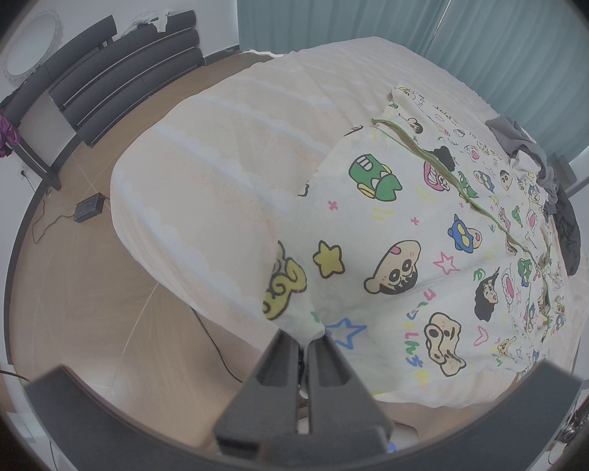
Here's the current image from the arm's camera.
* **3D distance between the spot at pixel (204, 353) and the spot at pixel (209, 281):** 20.2 inches
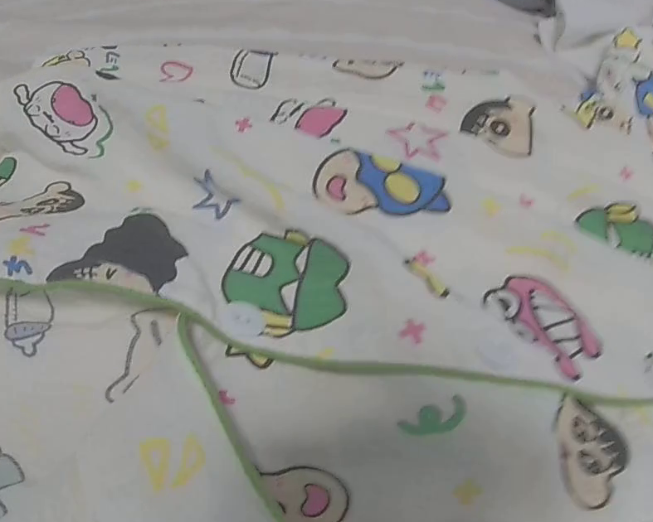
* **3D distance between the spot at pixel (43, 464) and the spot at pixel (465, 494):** 5.1 inches
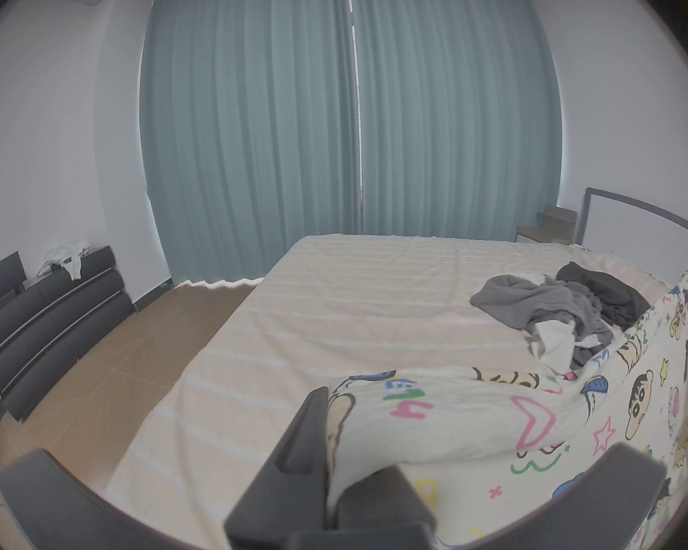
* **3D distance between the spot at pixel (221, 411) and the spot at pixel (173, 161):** 69.2 inches
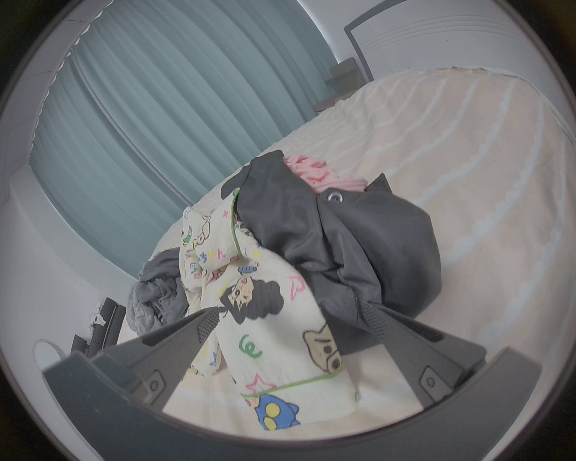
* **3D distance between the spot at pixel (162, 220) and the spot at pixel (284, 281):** 66.3 inches
